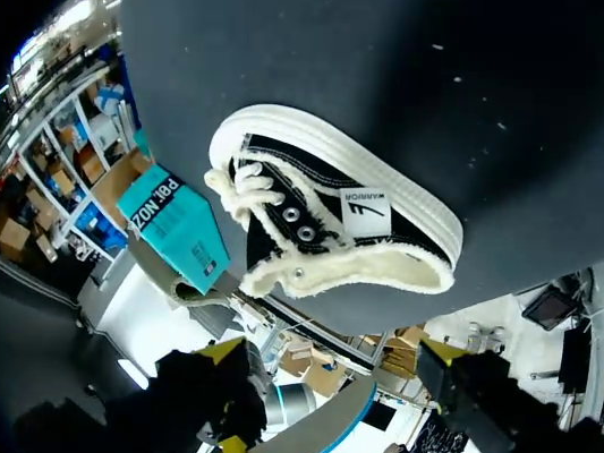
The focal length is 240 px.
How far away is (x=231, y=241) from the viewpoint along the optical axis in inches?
23.32

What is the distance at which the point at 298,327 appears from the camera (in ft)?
4.36

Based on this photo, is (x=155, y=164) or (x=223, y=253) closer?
(x=155, y=164)

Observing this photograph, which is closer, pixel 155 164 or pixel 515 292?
pixel 515 292

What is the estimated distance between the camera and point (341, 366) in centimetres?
155.4

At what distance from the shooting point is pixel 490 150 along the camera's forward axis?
0.11 m

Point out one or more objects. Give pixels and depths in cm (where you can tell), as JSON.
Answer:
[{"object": "shoe", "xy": [338, 227], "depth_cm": 15.4}, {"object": "teal shoebox", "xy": [171, 227], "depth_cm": 44.0}, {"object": "insole", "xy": [280, 449]}]

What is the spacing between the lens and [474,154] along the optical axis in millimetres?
124

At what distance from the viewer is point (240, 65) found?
0.18m

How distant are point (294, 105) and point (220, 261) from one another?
0.59m

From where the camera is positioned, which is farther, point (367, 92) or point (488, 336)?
point (488, 336)

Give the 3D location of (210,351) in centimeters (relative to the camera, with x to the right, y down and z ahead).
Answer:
(-3.8, 4.8, 8.0)

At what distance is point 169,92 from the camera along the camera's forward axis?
27.0cm

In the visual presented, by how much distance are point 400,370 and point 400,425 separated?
3.247ft

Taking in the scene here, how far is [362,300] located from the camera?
15.98 inches

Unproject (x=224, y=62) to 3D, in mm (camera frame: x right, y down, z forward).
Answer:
(-80, -163, 186)

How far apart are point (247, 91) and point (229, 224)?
34.4 centimetres

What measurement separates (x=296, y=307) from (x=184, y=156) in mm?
563
